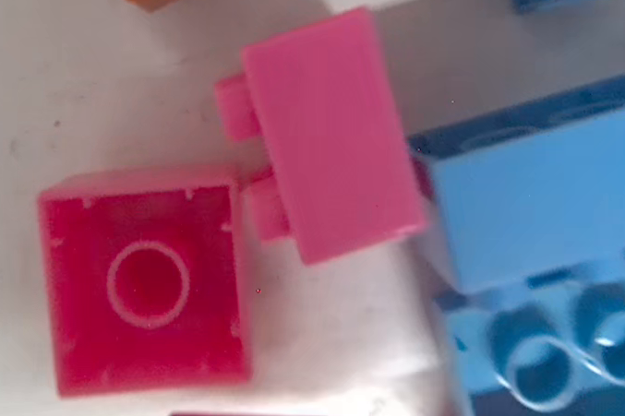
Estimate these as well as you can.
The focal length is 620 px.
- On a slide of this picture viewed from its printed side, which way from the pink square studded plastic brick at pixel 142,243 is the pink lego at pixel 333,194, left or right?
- Right
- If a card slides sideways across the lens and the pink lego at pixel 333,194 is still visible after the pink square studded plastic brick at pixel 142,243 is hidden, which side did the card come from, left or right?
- Left
